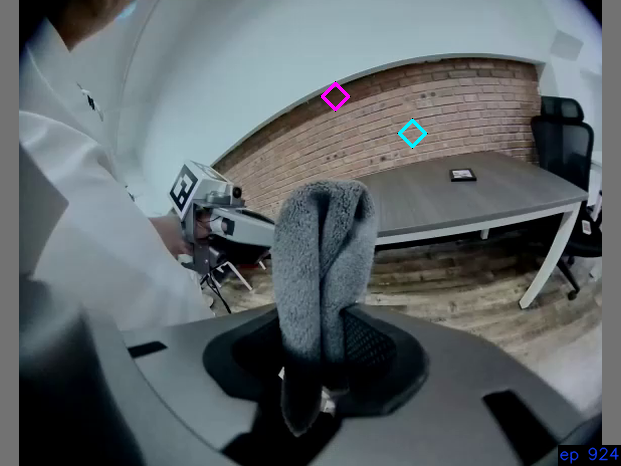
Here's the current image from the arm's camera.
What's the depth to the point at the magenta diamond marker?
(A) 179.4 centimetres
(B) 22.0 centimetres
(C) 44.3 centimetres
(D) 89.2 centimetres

(D) 89.2 centimetres

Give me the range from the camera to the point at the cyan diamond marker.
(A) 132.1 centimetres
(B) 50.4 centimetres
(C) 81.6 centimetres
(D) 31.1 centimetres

(C) 81.6 centimetres

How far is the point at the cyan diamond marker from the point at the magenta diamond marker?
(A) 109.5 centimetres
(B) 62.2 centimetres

(B) 62.2 centimetres

